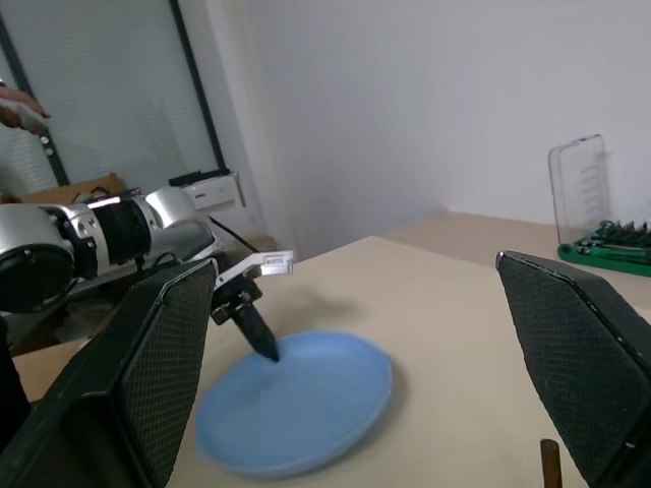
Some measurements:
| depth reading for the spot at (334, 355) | 44.4 cm. |
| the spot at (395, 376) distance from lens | 40.2 cm. |
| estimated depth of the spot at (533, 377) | 8.8 cm. |
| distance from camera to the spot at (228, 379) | 41.1 cm. |
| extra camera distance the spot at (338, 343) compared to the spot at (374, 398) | 9.3 cm. |
